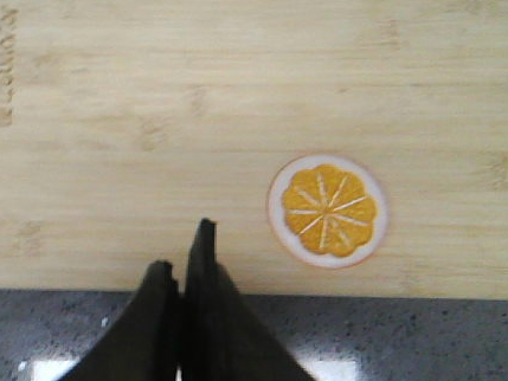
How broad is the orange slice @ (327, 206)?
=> 58 millimeters
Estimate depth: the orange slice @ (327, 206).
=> 289 millimeters
